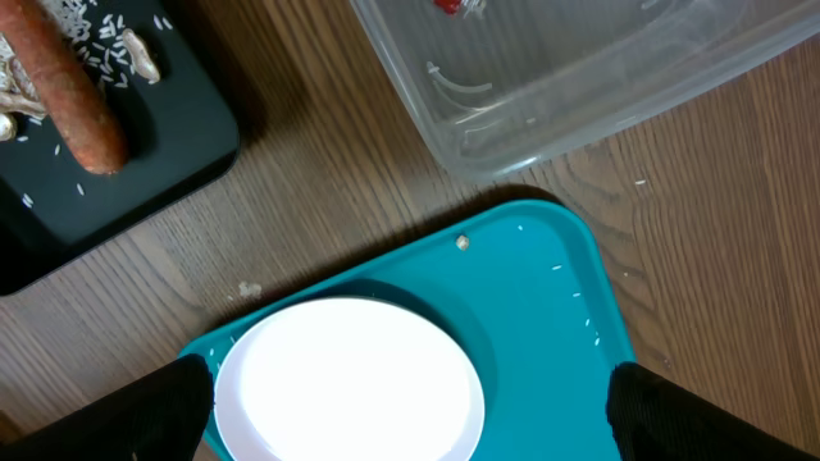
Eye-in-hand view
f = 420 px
(1) Still short of the orange sausage after the jaws advance 9.9 centimeters straight ahead?
(A) No
(B) Yes
Solution: B
(2) How far do I need to slide sideways to line up with the teal tray seen at (x=514, y=293)?
(A) 7.0 centimeters to the right
(B) 7.0 centimeters to the left
Solution: A
(3) I need to point straight at the orange sausage. How much left/right, how much up/down?
(A) 17.3 centimeters to the right, 3.3 centimeters down
(B) 17.3 centimeters to the left, 3.3 centimeters down
(C) 17.3 centimeters to the right, 3.3 centimeters up
(D) 17.3 centimeters to the left, 3.3 centimeters up
Solution: D
